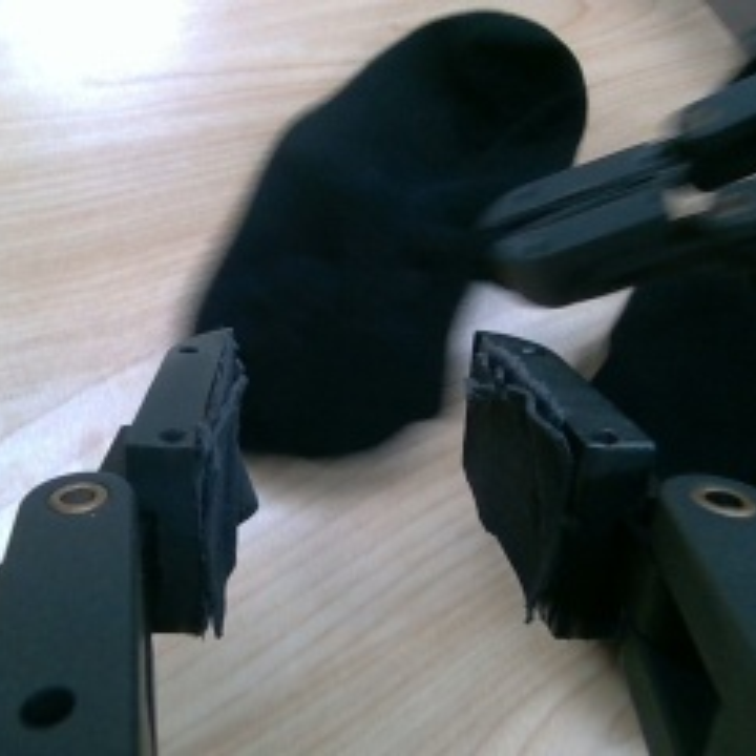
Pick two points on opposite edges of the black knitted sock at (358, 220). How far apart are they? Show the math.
Real span ≈ 6.8 cm
Opposite edges: (264, 170), (470, 279)
Apparent span = √((470 - 264)² + (279 - 170)²) = 233 px
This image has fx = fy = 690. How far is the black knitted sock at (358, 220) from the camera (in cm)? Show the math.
Depth = focal length · real span / apparent span = 690 · 6.8 / 233 = 20.1 cm
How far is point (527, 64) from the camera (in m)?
0.217
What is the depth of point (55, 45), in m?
0.209
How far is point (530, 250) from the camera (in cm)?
14.0
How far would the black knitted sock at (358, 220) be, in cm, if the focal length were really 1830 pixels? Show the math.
Depth = focal length · real span / apparent span = 1830 · 6.8 / 233 = 53.4 cm
